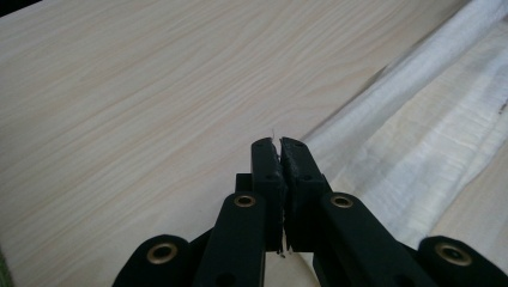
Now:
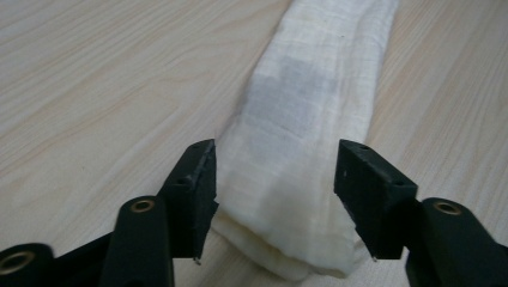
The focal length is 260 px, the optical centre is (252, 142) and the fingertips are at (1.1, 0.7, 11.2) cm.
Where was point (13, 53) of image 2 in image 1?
[149, 109]
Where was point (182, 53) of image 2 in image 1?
[279, 114]
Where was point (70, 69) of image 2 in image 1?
[189, 125]
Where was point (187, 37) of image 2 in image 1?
[283, 100]
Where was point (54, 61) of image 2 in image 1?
[178, 117]
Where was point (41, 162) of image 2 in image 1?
[168, 202]
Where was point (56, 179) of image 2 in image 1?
[180, 219]
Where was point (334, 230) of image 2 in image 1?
out of view
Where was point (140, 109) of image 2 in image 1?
[245, 163]
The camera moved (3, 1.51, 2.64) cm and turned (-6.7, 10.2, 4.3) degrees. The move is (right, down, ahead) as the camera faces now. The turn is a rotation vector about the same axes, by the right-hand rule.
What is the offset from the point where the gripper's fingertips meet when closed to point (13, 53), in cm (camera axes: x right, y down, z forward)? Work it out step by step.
Match in image 1: (149, 109)
Lens distortion: small
Without the rotation = (149, 109) rotated by (6.7, -10.2, -4.3) degrees = (84, 83)
Shift in x = 84 − 13 = 71 px
Pixels from centre = 84 − 252 = -168 px
Depth = (focal length × move right − pixels from centre × move ahead) / shift = (260 × 3 − (-168) × 2.64) / 71 = (780 − (-443.52)) / 71 = 1223.52 / 71 = 17.2 cm
Right of the camera = (x − centre x) × depth / focal length = (13 − 252) × 17.2 / 260 = -15.8 cm
Down from the camera = (y − centre y) × depth / focal length = (53 − 142) × 17.2 / 260 = -5.9 cm
Offset = (right, down, depth) − fingertips = (-15.8, -5.9, 17.2) − (1.1, 0.7, 11.2) = (-16.9, -6.6, 6.0) cm
Between the fingers? no
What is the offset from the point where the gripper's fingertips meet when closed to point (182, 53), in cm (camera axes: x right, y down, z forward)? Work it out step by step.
Match in image 1: (279, 114)
Lens distortion: small
Without the rotation = (279, 114) rotated by (6.7, -10.2, -4.3) degrees = (229, 82)
Shift in x = 229 − 182 = 47 px
Pixels from centre = 229 − 252 = -23 px
Depth = (focal length × move right − pixels from centre × move ahead) / shift = (260 × 3 − (-23) × 2.64) / 47 = (780 − (-60.72)) / 47 = 840.72 / 47 = 17.9 cm
Right of the camera = (x − centre x) × depth / focal length = (182 − 252) × 17.9 / 260 = -4.8 cm
Down from the camera = (y − centre y) × depth / focal length = (53 − 142) × 17.9 / 260 = -6.1 cm
Offset = (right, down, depth) − fingertips = (-4.8, -6.1, 17.9) − (1.1, 0.7, 11.2) = (-5.9, -6.8, 6.7) cm
Between the fingers? no
